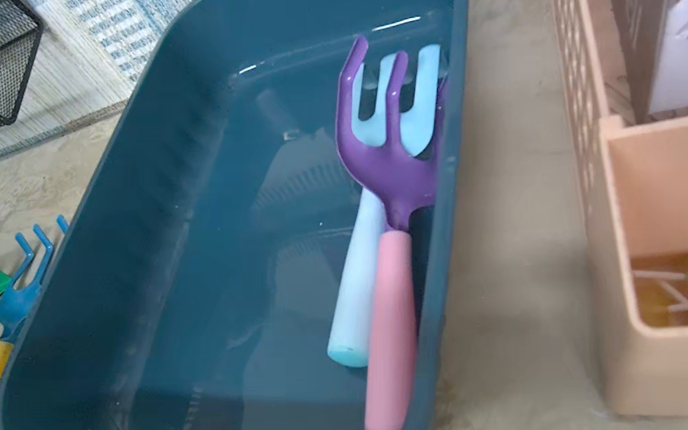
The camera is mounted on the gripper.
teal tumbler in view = No.
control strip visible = No.
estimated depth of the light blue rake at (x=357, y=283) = 243 millimeters.
